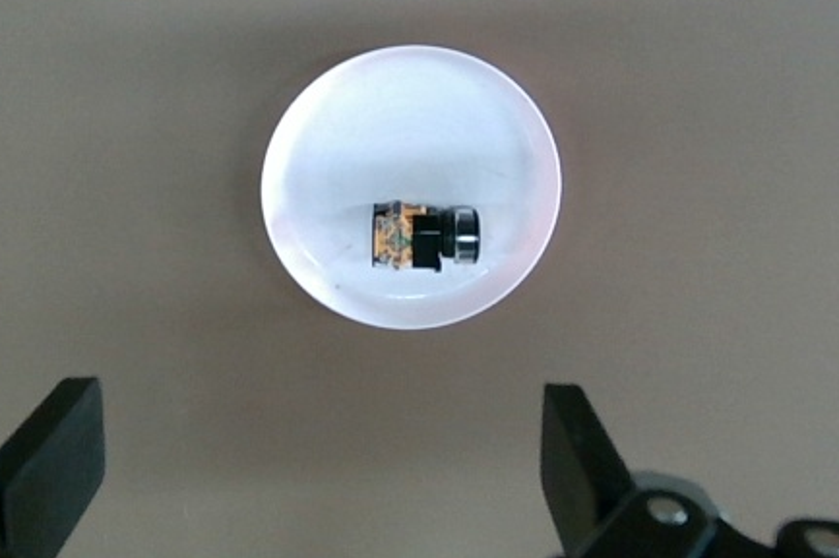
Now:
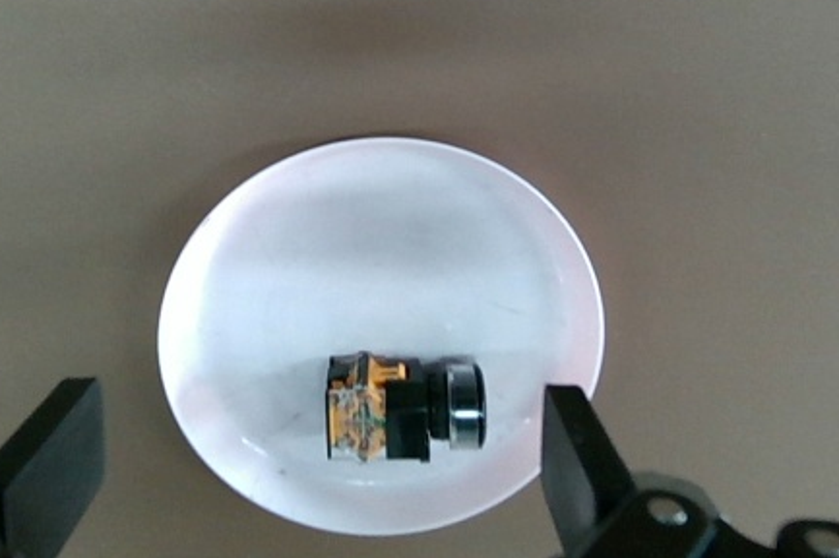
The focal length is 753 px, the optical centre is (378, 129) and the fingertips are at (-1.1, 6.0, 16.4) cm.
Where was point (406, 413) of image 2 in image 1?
[426, 234]
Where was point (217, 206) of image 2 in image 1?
[303, 92]
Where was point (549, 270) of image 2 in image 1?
[527, 148]
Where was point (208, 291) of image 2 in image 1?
[292, 153]
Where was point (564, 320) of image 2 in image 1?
[535, 182]
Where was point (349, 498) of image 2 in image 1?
[384, 305]
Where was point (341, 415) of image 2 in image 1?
[383, 236]
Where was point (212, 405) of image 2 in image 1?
[292, 235]
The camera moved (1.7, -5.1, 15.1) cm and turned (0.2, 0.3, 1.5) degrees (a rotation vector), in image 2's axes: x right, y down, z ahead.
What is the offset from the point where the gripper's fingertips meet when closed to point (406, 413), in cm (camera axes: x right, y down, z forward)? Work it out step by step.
In image 1: (426, 234)
Lens distortion: small
Corrected for the turn = (426, 234) rotated by (-0.2, -0.3, -1.5) degrees = (425, 235)
Parallax in y = 235 - 413 = -178 px
Pixels from centre = 235 - 129 = 106 px
Depth = (focal length · move down - pixels from centre · move ahead) / parallax = (753 · (-5.1) - 106 · 15.1) / (-178) = (-3840.3 - 1600.6) / (-178) = -5440.9 / (-178) = 30.6 cm
Right of the camera = (x - centre x) · depth / focal length = (406 - 378) · 30.6 / 753 = 1.1 cm
Down from the camera = (y - centre y) · depth / focal length = (413 - 129) · 30.6 / 753 = 11.5 cm
Offset = (right, down, depth) - fingertips = (1.1, 11.5, 30.6) - (-1.1, 6.0, 16.4) = (2.2, 5.5, 14.2) cm
Between the fingers? no
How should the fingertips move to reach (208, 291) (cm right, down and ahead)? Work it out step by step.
In image 1: (292, 153)
Lens distortion: small
Corrected for the turn = (292, 153) rotated by (-0.2, -0.3, -1.5) degrees = (289, 158)
Parallax in y = 158 - 291 = -133 px
Pixels from centre = 158 - 129 = 29 px
Depth = (focal length · move down - pixels from centre · move ahead) / parallax = (753 · (-5.1) - 29 · 15.1) / (-133) = (-3840.3 - 437.9) / (-133) = -4278.2 / (-133) = 32.2 cm
Right of the camera = (x - centre x) · depth / focal length = (208 - 378) · 32.2 / 753 = -7.3 cm
Down from the camera = (y - centre y) · depth / focal length = (291 - 129) · 32.2 / 753 = 6.9 cm
Offset = (right, down, depth) - fingertips = (-7.3, 6.9, 32.2) - (-1.1, 6.0, 16.4) = (-6.2, 0.9, 15.8) cm
Between the fingers? no
